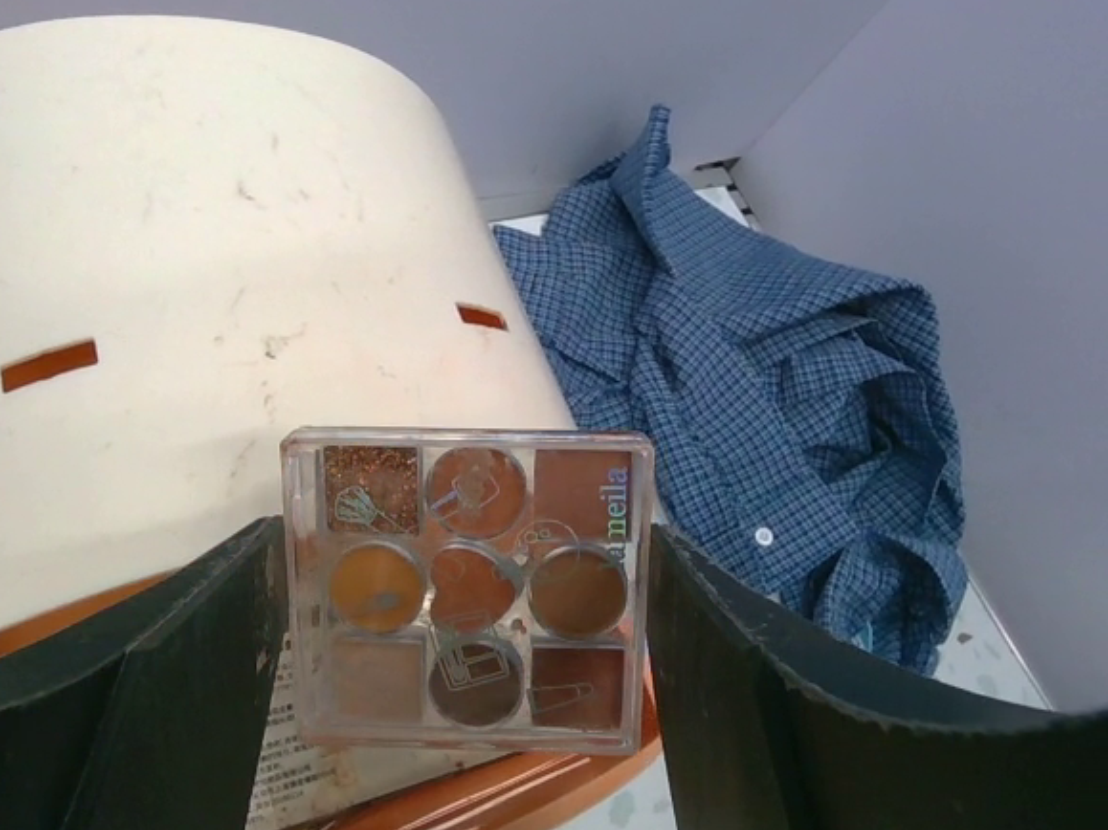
the blue checked shirt at (774, 368) is the destination; in depth from the camera, the eyeshadow palette goes farther
Carrying the eyeshadow palette to the blue checked shirt at (774, 368) means a horizontal move to the right in the frame.
Vertical direction in the photo, the blue checked shirt at (774, 368) to the eyeshadow palette: down.
